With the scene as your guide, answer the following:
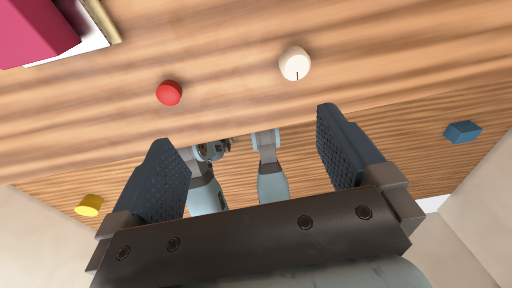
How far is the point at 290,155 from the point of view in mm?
1592

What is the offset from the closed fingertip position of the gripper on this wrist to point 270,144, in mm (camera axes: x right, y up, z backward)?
(67, -3, -671)

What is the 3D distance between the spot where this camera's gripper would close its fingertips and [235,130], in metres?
0.258

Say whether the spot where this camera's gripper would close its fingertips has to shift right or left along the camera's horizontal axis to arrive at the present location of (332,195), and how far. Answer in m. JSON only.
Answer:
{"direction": "right", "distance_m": 0.032}

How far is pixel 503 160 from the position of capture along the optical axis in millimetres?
1676

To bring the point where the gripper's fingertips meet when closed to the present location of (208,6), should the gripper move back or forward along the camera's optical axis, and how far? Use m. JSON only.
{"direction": "forward", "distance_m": 0.115}

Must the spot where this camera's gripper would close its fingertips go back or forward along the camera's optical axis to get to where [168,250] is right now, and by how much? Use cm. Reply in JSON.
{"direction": "back", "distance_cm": 7.0}

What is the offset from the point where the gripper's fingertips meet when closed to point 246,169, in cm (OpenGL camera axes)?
(-7.6, -22.3, -153.7)

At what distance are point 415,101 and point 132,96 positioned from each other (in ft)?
5.463

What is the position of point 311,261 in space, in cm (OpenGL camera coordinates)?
(1.5, -3.2, -5.2)

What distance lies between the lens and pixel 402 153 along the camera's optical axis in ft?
5.546

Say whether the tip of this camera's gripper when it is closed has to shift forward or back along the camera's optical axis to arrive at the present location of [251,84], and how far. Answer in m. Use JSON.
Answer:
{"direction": "forward", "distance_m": 0.191}

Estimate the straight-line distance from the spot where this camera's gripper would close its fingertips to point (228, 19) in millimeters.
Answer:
211

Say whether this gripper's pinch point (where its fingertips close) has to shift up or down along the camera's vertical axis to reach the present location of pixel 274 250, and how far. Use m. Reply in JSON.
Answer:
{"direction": "down", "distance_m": 0.032}

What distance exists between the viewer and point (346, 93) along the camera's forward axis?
348 millimetres

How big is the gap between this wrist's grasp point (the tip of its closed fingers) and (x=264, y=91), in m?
0.222

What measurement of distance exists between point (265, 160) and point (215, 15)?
0.620 meters

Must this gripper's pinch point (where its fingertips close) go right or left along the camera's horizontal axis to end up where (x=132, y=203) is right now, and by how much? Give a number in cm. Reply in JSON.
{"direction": "left", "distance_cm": 5.0}

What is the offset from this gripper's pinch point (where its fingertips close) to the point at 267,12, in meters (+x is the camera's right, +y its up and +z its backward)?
(0.022, 0.175, -0.124)

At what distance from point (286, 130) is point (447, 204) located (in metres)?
2.463
